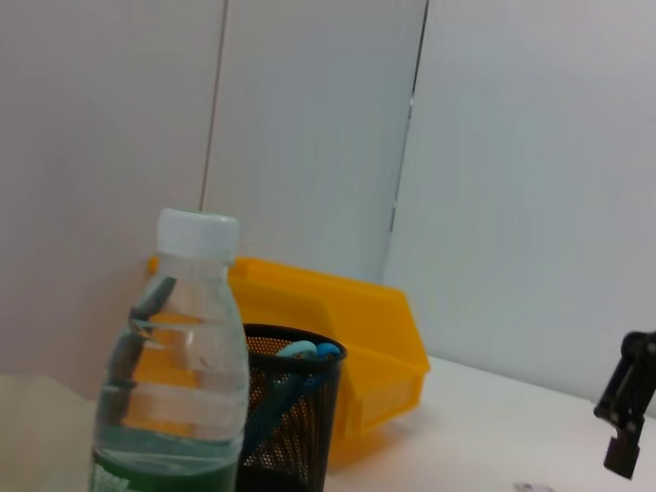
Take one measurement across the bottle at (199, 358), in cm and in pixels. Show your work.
Physical size ~ 5.2 cm
Edges: (115, 348), (248, 365)
Size in pixels = sqrt((248 - 115)**2 + (365 - 348)**2) = 134 px
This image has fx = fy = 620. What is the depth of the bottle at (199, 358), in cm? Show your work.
Distance = focal length * physical size / size in pixels = 620 * 5.2 / 134 = 24.1 cm
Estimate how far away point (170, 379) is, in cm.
23.7
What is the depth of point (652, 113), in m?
0.750
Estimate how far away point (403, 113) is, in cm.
89.2
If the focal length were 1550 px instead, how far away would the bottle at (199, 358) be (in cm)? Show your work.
Distance = focal length * physical size / size in pixels = 1550 * 5.2 / 134 = 60.1 cm
